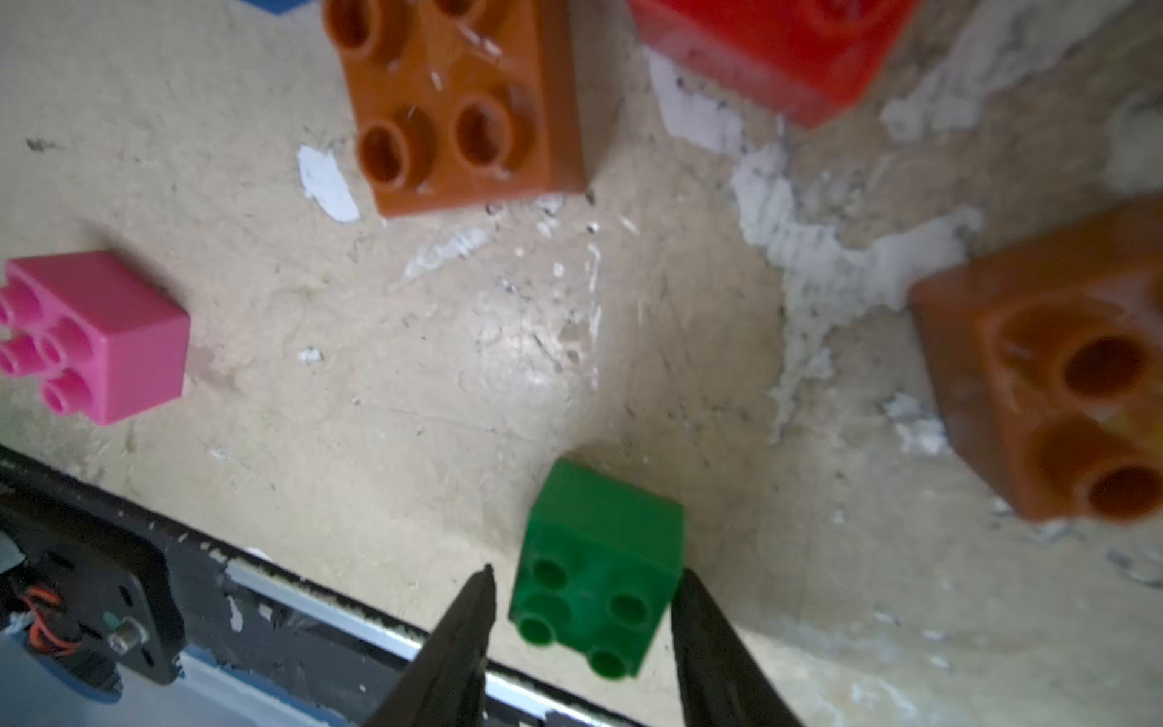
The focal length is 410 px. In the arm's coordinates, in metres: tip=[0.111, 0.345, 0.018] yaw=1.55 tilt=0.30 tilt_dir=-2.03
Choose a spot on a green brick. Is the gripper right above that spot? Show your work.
Green brick: at (598, 567)
Where the gripper would land: (581, 595)
Offset right in the picture ≈ 0.005 m
Offset up in the picture ≈ 0.015 m
Picture right, in the arm's axes = (cos(yaw), sin(yaw)) = (cos(1.55), sin(1.55)) = (0.021, 1.000)
Picture up, in the arm's axes = (-sin(yaw), cos(yaw)) = (-1.000, 0.021)
Move = offset right · picture right + offset up · picture up = 0.005 · (0.021, 1.000) + 0.015 · (-1.000, 0.021) = (-0.015, 0.005) m
New position = tip + move = (0.111, 0.345) + (-0.015, 0.005) = (0.096, 0.350) m
Length of the move = √((-0.015)² + 0.005²) = 0.016 m
Lined up (within 0.02 m)? 0.016 < 0.02, so yes
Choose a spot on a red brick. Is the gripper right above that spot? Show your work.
Red brick: at (773, 49)
Where the gripper would land: (581, 595)
Offset right in the picture ≈ 0.025 m
Offset up in the picture ≈ 0.096 m
Picture right, in the arm's axes = (cos(yaw), sin(yaw)) = (cos(1.55), sin(1.55)) = (0.021, 1.000)
Picture up, in the arm's axes = (-sin(yaw), cos(yaw)) = (-1.000, 0.021)
Move = offset right · picture right + offset up · picture up = 0.025 · (0.021, 1.000) + 0.096 · (-1.000, 0.021) = (-0.095, 0.027) m
New position = tip + move = (0.111, 0.345) + (-0.095, 0.027) = (0.016, 0.372) m
Length of the move = √((-0.095)² + 0.027²) = 0.099 m
Lined up (within 0.02 m)? 0.099 ≥ 0.02, so no
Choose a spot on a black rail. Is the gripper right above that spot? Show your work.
Black rail: at (252, 598)
Where the gripper would land: (581, 595)
Offset right in the picture ≈ -0.135 m
Offset up in the picture ≈ -0.055 m
Picture right, in the arm's axes = (cos(yaw), sin(yaw)) = (cos(1.55), sin(1.55)) = (0.021, 1.000)
Picture up, in the arm's axes = (-sin(yaw), cos(yaw)) = (-1.000, 0.021)
Move = offset right · picture right + offset up · picture up = -0.135 · (0.021, 1.000) + (-0.055) · (-1.000, 0.021) = (0.052, -0.136) m
New position = tip + move = (0.111, 0.345) + (0.052, -0.136) = (0.163, 0.209) m
Length of the move = √(0.052² + (-0.136)²) = 0.146 m
Lined up (within 0.02 m)? 0.146 ≥ 0.02, so no
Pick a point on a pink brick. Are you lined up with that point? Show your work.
Pink brick: at (101, 340)
Where the gripper would land: (581, 595)
Offset right in the picture ≈ -0.121 m
Offset up in the picture ≈ 0.048 m
Picture right, in the arm's axes = (cos(yaw), sin(yaw)) = (cos(1.55), sin(1.55)) = (0.021, 1.000)
Picture up, in the arm's axes = (-sin(yaw), cos(yaw)) = (-1.000, 0.021)
Move = offset right · picture right + offset up · picture up = -0.121 · (0.021, 1.000) + 0.048 · (-1.000, 0.021) = (-0.051, -0.120) m
New position = tip + move = (0.111, 0.345) + (-0.051, -0.120) = (0.060, 0.225) m
Length of the move = √((-0.051)² + (-0.120)²) = 0.130 m
Lined up (within 0.02 m)? 0.130 ≥ 0.02, so no
